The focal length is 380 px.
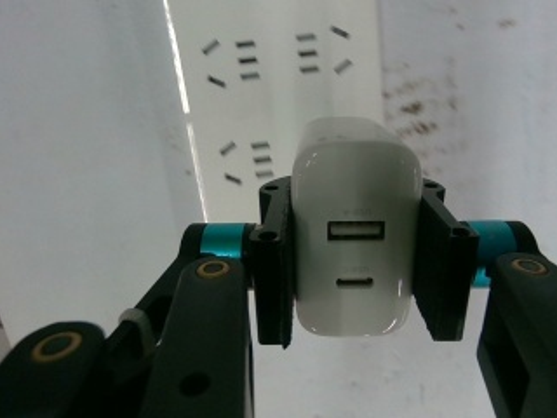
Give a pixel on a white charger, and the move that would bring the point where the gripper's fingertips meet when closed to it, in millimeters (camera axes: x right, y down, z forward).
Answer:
(357, 239), offset (2, 1, -16)

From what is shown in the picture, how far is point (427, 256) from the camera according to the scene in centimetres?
9.1

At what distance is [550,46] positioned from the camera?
177 millimetres

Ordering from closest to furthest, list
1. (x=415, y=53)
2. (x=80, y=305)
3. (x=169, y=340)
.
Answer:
(x=169, y=340)
(x=415, y=53)
(x=80, y=305)

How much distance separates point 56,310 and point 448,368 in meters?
0.235

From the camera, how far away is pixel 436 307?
0.282 feet

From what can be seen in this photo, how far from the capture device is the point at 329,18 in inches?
6.04

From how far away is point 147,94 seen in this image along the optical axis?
192 millimetres

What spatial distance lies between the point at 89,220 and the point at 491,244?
196 millimetres

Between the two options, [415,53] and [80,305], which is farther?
[80,305]

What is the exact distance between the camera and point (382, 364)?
0.747ft

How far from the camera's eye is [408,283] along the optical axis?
0.100 metres

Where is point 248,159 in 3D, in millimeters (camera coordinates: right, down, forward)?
(-13, -22, 170)

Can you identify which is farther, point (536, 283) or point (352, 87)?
point (352, 87)

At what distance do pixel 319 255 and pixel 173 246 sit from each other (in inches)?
5.25

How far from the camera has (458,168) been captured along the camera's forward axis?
195mm

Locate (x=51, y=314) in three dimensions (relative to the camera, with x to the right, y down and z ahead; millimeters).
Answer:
(-128, 60, 226)

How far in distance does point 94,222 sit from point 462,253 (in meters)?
0.190
